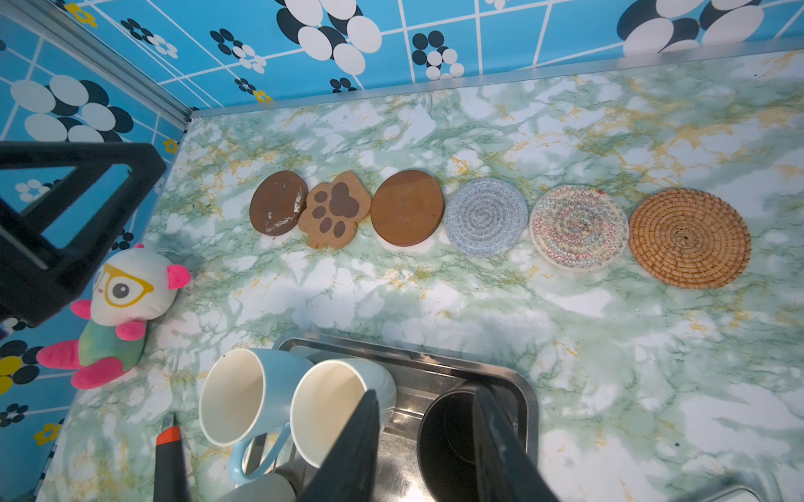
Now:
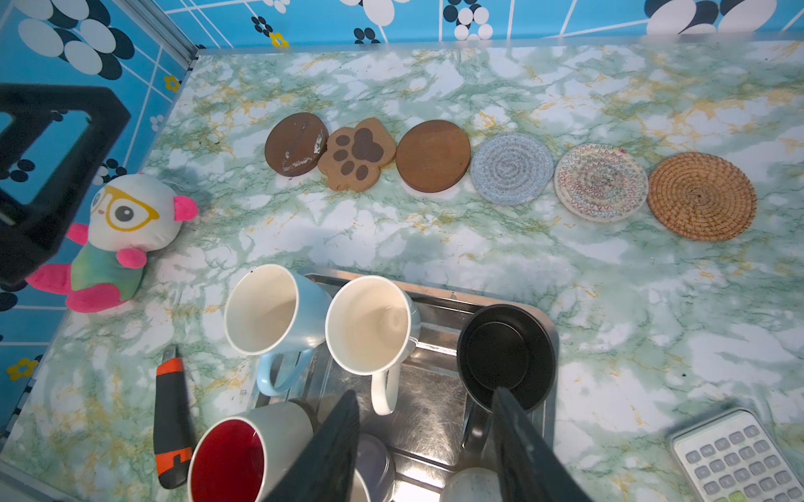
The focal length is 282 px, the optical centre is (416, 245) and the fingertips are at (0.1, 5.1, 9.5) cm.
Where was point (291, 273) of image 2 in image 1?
[260, 353]
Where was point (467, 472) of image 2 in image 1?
out of view
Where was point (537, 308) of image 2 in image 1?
[515, 370]
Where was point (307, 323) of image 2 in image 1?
[285, 399]
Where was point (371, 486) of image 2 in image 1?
out of view
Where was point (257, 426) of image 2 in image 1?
out of view
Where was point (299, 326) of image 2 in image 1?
[275, 404]
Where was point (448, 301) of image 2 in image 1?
[425, 365]
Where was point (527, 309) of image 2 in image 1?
[503, 373]
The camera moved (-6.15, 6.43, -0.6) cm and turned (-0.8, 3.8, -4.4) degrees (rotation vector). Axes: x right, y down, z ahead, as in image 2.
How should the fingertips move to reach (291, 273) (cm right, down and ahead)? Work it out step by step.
In image 1: (260, 353)
Lens distortion: small, but non-square pixels can throw off triangulation
Depth ≈ 28.9 cm
Right of the camera ≈ -13.0 cm
Down from the camera ≈ 2.7 cm
Offset = (right, down, depth) − fingertips = (-13.0, 2.7, 28.9) − (0.1, 5.1, 9.5) = (-13.1, -2.4, 19.4) cm
Between the fingers? no
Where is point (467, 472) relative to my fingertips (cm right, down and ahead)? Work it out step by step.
In image 1: out of view, so can't triangulate
Depth ≈ 26.6 cm
Right of the camera ≈ 4.7 cm
Down from the camera ≈ 20.1 cm
Offset = (right, down, depth) − fingertips = (4.7, 20.1, 26.6) − (0.1, 5.1, 9.5) = (4.6, 15.0, 17.1) cm
Between the fingers? no
